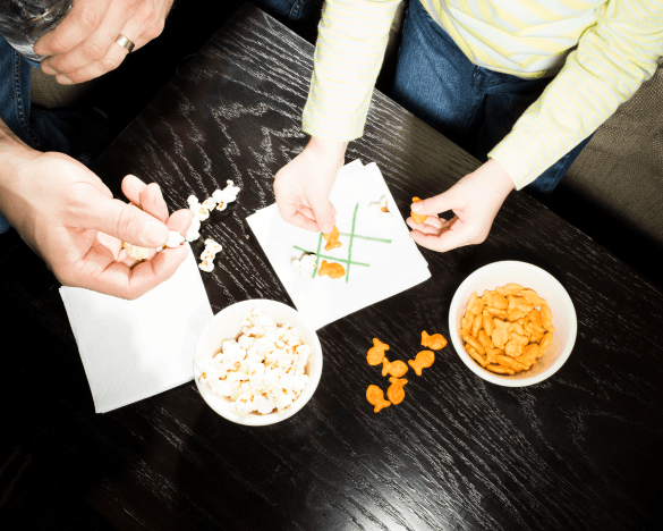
**Question:** how far the bowl of popcorn located at (257, 362) from the stack of white napkin located at (139, 337)
**Answer:** ~4.5 inches.

**Question:** Planning a pinch grasp: is the white ceramic bowl located at (234, 331) narrower than the 9 inches finger gap?
**Answer:** Yes.

**Question:** Let me check the distance from the white ceramic bowl located at (234, 331) to the napkin with tic-tac-toe grid located at (358, 251).
**Answer:** ~5.5 inches.

**Question:** Across, is the stack of white napkin located at (139, 337) bigger than 3 inches?
**Answer:** Yes.

**Question:** How much distance separates the camera from the stack of white napkin located at (139, 337)?
**Answer:** ~19.7 inches.

**Question:** How much is the width of the napkin with tic-tac-toe grid located at (358, 251)?
**Answer:** ~5.1 inches.

